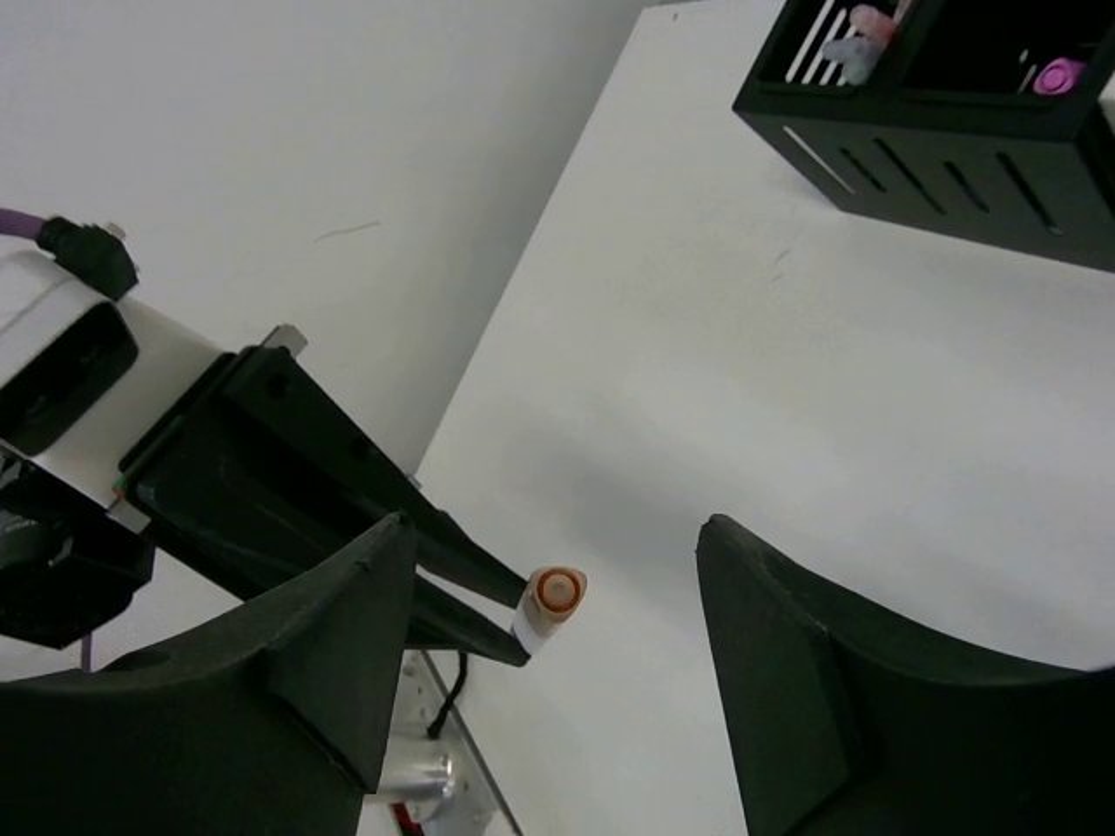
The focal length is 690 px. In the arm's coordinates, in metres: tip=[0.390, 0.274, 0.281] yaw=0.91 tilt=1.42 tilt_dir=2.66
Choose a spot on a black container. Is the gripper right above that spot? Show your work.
Black container: pixel (946, 147)
Going straight down, the gripper lands at: (1017, 658)
Gap right in the image ≈ 0.065 m, ignoring height (the point only appears left of the landing spot because of the viewpoint)
Gap up in the image ≈ 0.197 m
Image right, in the arm's axes = (cos(yaw), sin(yaw)) = (cos(0.91), sin(0.91)) = (0.614, 0.790)
Image up, in the arm's axes = (-sin(yaw), cos(yaw)) = (-0.790, 0.614)
Move = gap right * image right + gap up * image up = 0.065 * (0.614, 0.790) + 0.197 * (-0.790, 0.614) = (-0.116, 0.172) m
Target = tip + move = (0.390, 0.274) + (-0.116, 0.172) = (0.274, 0.446) m
Length of the move = sqrt((-0.116)^2 + 0.172^2) = 0.207 m
Lined up (within 0.02 m)? 0.207 >= 0.02, so no
